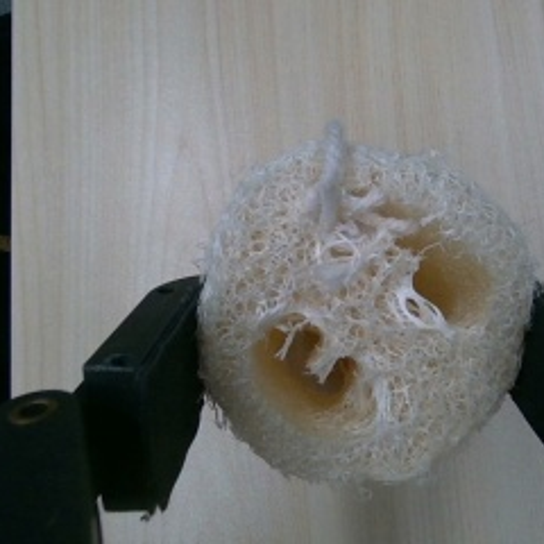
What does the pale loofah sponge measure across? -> The span of the pale loofah sponge from edge to edge is 4.9 cm.
